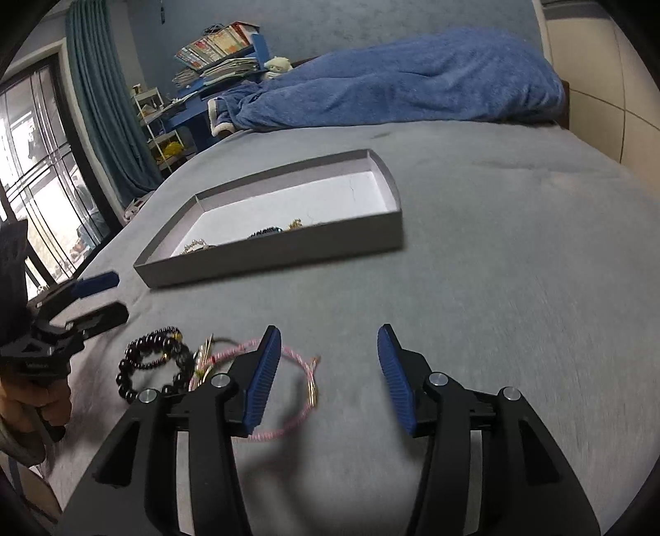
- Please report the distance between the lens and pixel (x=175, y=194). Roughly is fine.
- I'd estimate 0.53 meters.
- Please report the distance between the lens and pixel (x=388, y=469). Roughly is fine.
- I'd estimate 0.09 meters.
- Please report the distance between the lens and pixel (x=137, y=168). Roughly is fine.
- I'd estimate 1.49 meters.
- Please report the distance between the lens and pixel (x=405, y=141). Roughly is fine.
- I'd estimate 0.45 meters.
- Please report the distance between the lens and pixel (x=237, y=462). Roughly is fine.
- I'd estimate 0.10 meters.
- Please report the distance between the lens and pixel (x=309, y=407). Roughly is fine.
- I'd estimate 0.13 meters.
